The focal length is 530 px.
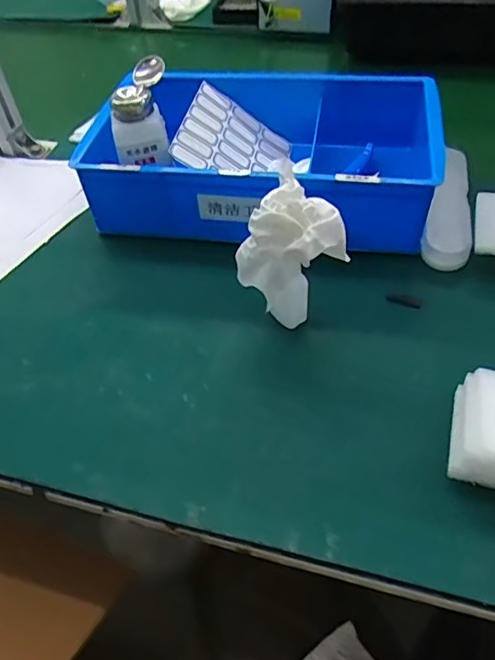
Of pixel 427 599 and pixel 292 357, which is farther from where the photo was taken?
pixel 292 357

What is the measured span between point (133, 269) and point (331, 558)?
0.324 m

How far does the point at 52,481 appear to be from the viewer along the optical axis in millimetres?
387

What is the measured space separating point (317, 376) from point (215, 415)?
0.089 m

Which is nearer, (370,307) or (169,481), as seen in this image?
(169,481)

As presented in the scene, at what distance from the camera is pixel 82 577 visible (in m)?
0.517

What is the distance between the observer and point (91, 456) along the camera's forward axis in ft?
1.310

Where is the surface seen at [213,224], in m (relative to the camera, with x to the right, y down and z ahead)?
(-0.034, -0.104, 0.521)

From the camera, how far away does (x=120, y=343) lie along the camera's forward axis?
1.538 feet

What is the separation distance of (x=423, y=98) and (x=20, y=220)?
17.25 inches

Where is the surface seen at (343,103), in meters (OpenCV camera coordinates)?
(0.103, -0.243, 0.568)

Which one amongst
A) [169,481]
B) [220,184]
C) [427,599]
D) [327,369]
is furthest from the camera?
[220,184]

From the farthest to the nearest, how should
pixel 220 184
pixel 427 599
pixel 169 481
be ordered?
pixel 220 184, pixel 169 481, pixel 427 599

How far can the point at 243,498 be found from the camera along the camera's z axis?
1.232ft

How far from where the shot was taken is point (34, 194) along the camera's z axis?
59.4 centimetres

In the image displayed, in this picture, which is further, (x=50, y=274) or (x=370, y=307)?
(x=50, y=274)

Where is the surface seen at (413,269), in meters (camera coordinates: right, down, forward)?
(0.156, -0.057, 0.496)

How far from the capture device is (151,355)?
0.458 meters

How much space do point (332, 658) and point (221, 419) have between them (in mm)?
249

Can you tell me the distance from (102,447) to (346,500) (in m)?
0.186

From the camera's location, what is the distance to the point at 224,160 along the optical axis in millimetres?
544

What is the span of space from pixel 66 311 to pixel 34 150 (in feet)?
0.945

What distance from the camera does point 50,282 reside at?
20.30 inches
